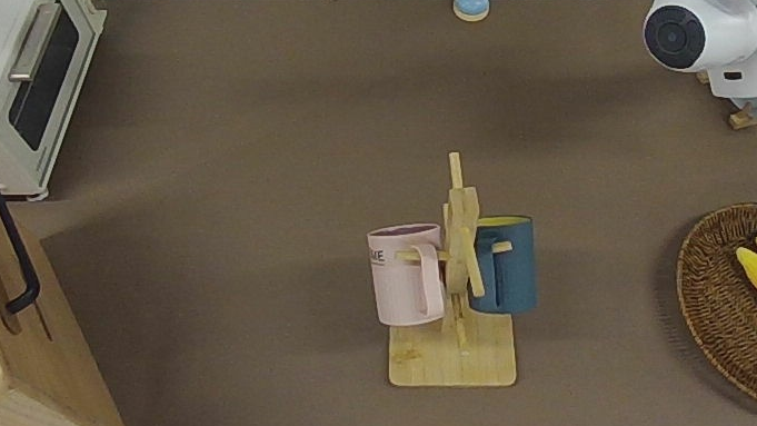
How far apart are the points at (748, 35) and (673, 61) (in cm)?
10.5
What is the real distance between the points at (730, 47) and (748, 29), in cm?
5.1
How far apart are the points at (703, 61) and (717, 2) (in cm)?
7.0
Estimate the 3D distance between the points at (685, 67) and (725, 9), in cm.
7.7
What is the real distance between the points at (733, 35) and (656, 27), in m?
0.083
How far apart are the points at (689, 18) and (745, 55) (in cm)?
12.9
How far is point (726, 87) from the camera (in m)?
0.857
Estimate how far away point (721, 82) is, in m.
0.859
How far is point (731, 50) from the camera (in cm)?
75.2
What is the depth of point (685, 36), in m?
0.729
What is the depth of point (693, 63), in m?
0.739
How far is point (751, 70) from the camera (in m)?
0.825
